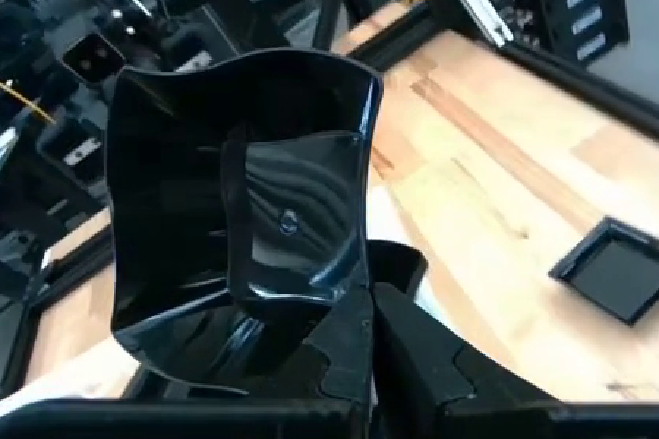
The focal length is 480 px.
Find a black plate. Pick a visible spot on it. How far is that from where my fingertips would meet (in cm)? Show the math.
Where the fingertips would meet: pixel (373, 306), depth ≈ 11.0 cm
Black plate: pixel (623, 267), depth ≈ 31.4 cm
Ahead = object depth - fingertip depth = 31.4 - 11.0 = 20.4 cm
Right of the fingertips ≈ 18.6 cm
Down from the fingertips ≈ 1.0 cm
Total distance = sqrt(ahead^2 + right^2 + down^2) = sqrt(20.4^2 + 18.6^2 + 1.0^2) = 27.6 cm
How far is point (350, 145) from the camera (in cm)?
12.9
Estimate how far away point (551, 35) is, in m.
0.67
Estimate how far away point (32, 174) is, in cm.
213.6
